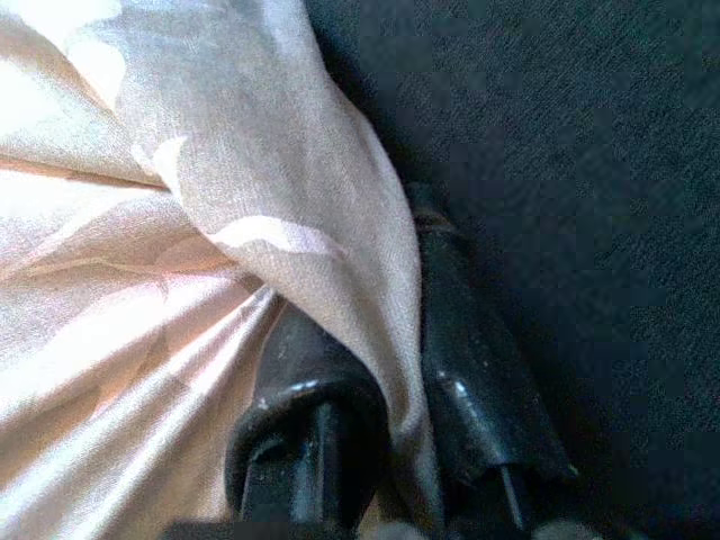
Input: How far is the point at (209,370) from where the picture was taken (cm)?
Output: 8 cm
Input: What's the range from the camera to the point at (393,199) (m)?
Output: 0.07 m
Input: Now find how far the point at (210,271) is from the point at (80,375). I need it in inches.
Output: 1 in
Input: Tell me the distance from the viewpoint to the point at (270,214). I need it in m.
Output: 0.06 m
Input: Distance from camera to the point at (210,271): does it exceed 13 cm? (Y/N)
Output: N
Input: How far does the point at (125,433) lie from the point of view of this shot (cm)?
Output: 8 cm
